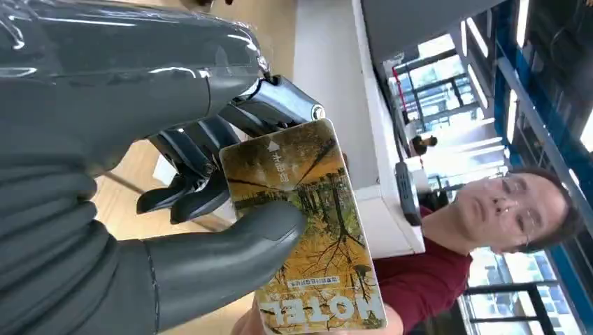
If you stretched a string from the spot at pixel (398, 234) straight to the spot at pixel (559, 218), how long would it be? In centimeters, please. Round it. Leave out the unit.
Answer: 32
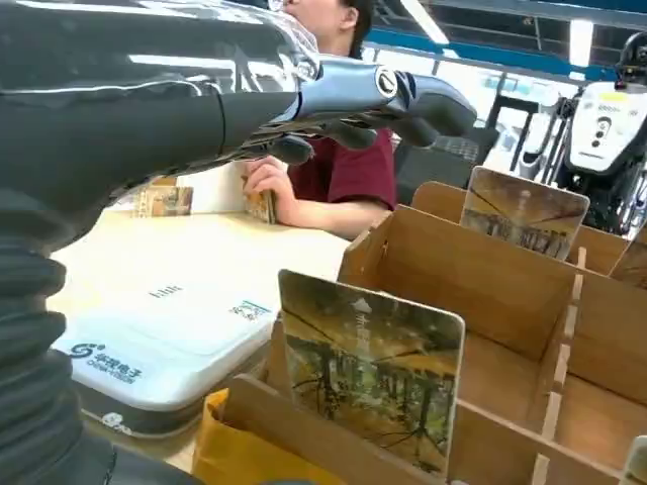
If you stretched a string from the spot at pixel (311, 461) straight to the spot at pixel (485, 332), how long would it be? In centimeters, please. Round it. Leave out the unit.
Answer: 11
